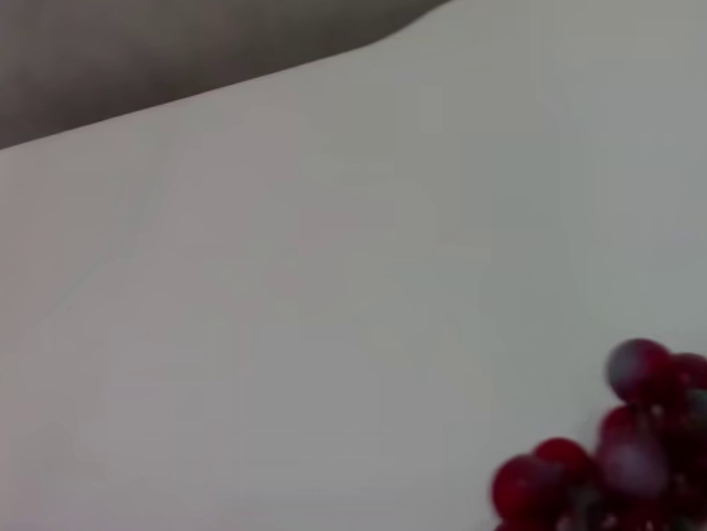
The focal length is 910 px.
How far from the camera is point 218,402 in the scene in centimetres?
35.5

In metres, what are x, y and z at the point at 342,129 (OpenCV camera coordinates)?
(-0.005, -0.069, 0.470)

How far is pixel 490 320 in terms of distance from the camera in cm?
33.6

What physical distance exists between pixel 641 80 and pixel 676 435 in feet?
0.71

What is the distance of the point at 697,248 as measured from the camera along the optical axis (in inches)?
12.76

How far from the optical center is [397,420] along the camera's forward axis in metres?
0.32

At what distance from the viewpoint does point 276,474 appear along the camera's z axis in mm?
318

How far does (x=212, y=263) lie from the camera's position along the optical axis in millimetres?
425

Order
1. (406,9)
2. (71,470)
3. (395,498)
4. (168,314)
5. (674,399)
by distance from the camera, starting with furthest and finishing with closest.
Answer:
(406,9) > (168,314) > (71,470) > (395,498) > (674,399)

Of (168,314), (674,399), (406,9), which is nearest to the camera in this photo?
(674,399)

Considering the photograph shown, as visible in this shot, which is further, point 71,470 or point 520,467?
point 71,470

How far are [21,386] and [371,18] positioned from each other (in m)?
0.28

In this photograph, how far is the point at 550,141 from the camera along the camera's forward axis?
1.313ft

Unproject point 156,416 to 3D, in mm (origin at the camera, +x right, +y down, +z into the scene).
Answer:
(-77, 60, 362)

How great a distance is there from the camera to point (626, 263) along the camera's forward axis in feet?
1.09

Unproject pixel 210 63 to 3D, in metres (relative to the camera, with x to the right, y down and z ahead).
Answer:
(-0.085, -0.121, 0.562)

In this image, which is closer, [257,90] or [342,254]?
[342,254]

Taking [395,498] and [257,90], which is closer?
[395,498]

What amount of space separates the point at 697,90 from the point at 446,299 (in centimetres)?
14.6

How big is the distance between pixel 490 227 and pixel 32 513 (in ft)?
0.69

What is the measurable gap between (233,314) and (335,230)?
0.196 ft

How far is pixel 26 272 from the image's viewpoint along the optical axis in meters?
0.47

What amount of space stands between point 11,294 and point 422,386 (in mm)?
241
